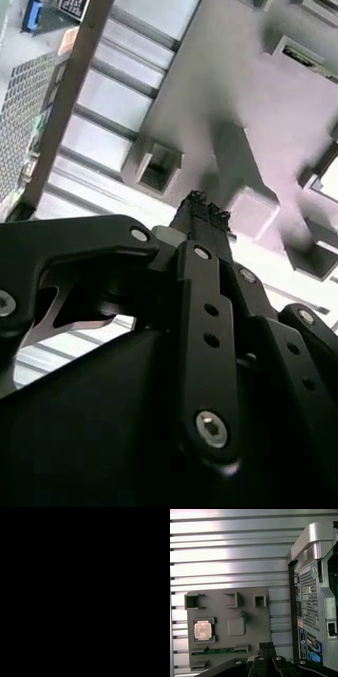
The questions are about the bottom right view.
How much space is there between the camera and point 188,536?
1.277 feet

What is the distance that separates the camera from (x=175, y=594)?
38.3 cm

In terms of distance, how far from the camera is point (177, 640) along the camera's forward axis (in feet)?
1.238

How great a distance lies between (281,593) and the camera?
14.92 inches

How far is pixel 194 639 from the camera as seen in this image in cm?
35.8

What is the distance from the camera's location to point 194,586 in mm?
384

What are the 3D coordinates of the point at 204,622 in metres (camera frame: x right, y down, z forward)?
(-0.125, 0.076, 0.357)

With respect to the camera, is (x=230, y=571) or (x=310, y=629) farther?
(x=230, y=571)

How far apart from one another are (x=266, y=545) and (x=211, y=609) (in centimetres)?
23.1

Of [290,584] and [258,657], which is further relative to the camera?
[290,584]

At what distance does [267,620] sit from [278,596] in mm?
74

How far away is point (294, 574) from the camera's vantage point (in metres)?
0.358

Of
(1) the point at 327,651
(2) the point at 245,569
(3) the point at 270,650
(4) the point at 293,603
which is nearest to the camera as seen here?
(3) the point at 270,650

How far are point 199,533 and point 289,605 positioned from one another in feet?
1.050

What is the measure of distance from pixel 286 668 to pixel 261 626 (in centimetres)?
28.0

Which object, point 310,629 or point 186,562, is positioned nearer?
point 310,629

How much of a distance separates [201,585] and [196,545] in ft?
0.370

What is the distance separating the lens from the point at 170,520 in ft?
1.291

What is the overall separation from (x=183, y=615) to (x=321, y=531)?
375 millimetres

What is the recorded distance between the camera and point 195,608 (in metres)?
0.336

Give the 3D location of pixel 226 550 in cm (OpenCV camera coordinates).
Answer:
(-7.5, -11.8, 38.6)

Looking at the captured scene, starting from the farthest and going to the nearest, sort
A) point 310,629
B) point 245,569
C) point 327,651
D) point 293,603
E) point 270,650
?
point 245,569, point 293,603, point 310,629, point 327,651, point 270,650

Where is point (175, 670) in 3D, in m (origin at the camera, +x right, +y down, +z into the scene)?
(-0.212, 0.208, 0.374)
